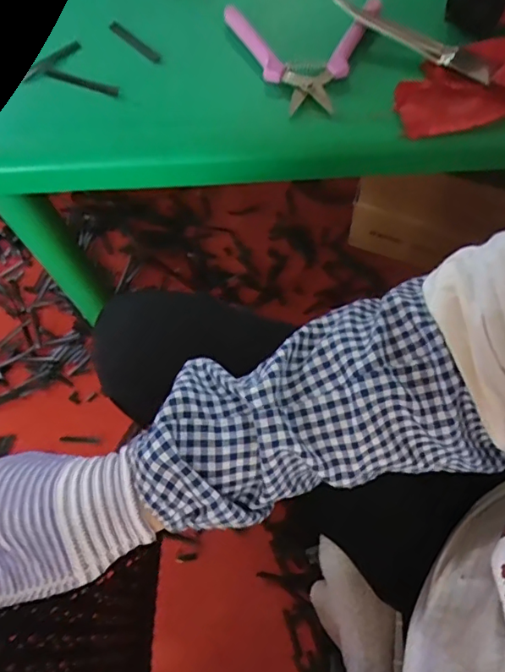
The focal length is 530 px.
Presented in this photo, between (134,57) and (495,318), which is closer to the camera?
(495,318)

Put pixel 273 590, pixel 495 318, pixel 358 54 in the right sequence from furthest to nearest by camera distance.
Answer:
pixel 273 590 → pixel 358 54 → pixel 495 318

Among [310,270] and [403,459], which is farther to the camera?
[310,270]

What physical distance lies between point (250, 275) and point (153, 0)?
1.471 ft

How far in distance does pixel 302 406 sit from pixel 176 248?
0.740 m

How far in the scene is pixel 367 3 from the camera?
20.55 inches

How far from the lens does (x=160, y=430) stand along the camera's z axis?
10.78 inches

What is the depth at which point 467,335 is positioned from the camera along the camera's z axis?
0.265m

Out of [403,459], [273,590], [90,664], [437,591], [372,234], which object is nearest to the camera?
[403,459]

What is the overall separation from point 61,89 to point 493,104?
1.290 feet

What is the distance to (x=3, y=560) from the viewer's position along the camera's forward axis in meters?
0.255

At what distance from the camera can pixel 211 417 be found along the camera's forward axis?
11.48 inches

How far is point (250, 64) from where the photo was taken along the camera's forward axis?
1.699 feet

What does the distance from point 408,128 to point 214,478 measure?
35.5 cm

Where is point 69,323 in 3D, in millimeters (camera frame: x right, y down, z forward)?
(-309, -18, 936)

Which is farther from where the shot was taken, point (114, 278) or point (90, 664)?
point (114, 278)

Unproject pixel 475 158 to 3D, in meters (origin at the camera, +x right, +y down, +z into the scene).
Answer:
(0.206, -0.162, 0.491)

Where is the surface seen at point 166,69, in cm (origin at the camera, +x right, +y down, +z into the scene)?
(-7.9, -24.7, 52.8)

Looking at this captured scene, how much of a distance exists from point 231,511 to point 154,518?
4.0 centimetres

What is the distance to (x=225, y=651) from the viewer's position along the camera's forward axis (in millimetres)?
712

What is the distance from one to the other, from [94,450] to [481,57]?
71.0 centimetres

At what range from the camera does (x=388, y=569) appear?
0.439 m

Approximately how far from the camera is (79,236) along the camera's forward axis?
103.0cm
